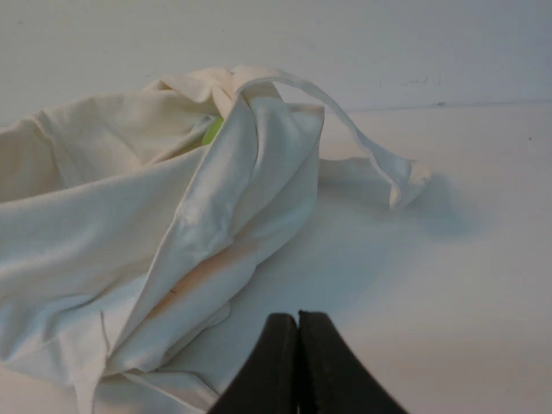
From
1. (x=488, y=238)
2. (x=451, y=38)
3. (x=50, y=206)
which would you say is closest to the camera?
(x=50, y=206)

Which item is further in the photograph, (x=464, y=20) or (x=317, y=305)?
(x=464, y=20)

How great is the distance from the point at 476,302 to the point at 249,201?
15.4cm

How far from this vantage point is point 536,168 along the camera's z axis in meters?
0.451

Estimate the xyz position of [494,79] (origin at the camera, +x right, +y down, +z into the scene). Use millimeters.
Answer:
(225, -132, 545)

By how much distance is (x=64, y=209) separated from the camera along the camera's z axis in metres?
0.240

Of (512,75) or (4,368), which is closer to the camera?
(4,368)

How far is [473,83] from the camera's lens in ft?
1.797

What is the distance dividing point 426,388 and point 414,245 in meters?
0.119

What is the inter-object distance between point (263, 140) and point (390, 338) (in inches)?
5.23

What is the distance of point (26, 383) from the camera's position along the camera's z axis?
0.285 metres

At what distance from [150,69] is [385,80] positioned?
0.798 feet

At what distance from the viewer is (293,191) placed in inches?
12.80

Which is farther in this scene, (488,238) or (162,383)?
(488,238)

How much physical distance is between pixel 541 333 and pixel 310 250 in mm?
147

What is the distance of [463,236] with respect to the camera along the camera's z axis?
0.374 metres

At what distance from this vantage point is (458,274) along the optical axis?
341 mm

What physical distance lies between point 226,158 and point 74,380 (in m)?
0.132

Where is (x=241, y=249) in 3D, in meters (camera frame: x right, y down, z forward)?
(-0.020, 0.025, 0.302)

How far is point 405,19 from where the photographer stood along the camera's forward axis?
50.5 centimetres

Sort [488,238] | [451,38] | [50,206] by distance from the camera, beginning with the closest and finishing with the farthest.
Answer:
1. [50,206]
2. [488,238]
3. [451,38]

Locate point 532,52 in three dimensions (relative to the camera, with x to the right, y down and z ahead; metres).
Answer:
(0.255, -0.154, 0.525)

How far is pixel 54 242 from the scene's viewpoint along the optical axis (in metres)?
0.243
